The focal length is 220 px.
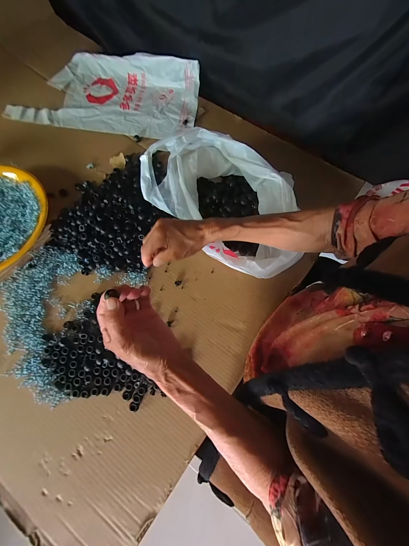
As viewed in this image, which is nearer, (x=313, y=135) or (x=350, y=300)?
(x=350, y=300)

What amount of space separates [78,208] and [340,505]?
0.534 metres

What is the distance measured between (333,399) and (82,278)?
423 millimetres

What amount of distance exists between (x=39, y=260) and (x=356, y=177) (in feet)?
2.265

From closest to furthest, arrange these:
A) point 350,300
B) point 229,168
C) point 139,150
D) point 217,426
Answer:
point 217,426 < point 350,300 < point 229,168 < point 139,150

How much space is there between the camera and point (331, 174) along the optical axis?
51.6 cm

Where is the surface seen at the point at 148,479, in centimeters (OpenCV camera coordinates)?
(-8.5, 30.8, 31.7)

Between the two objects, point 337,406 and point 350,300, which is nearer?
point 337,406

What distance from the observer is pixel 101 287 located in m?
0.409

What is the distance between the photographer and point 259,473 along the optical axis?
0.780ft

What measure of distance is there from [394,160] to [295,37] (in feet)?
0.963

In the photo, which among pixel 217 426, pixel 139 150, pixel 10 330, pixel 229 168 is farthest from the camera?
pixel 139 150

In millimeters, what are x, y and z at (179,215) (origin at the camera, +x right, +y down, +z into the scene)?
(-50, -112, 430)

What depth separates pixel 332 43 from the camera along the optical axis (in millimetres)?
405

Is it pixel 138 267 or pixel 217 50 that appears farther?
pixel 217 50

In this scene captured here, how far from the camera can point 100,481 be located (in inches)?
12.24

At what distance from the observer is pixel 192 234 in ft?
1.064

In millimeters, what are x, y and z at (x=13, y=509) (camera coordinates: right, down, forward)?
(-272, 337, 297)

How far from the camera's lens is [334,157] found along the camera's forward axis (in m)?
0.500

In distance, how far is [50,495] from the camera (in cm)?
30.5

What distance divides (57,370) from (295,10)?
736mm

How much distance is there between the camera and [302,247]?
1.175 feet

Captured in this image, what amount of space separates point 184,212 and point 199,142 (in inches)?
6.54
